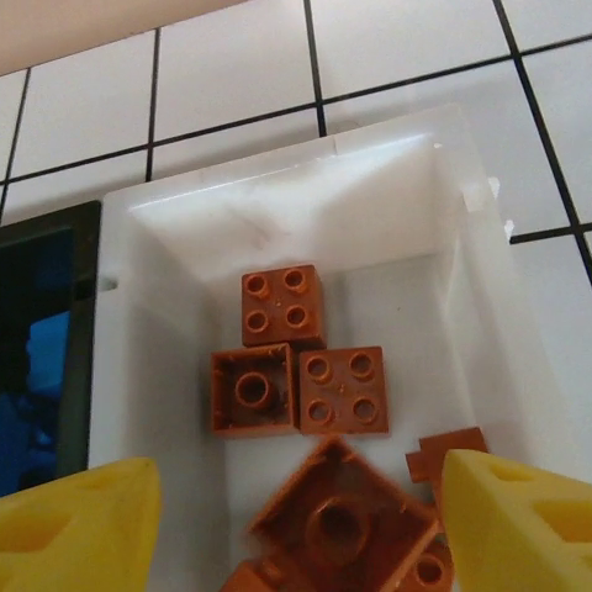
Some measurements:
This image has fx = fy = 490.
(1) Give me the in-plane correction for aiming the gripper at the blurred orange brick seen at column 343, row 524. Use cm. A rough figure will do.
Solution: 2 right, then 7 down
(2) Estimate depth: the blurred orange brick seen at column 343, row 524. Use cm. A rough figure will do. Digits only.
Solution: 16
